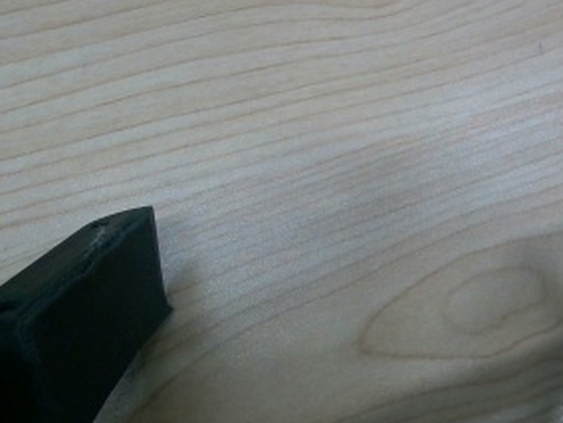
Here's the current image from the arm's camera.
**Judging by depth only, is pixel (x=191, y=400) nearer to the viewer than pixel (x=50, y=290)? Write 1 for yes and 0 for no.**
0

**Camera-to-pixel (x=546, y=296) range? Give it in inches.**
3.6 inches.

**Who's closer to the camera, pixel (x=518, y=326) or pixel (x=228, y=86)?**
Pixel (x=518, y=326).

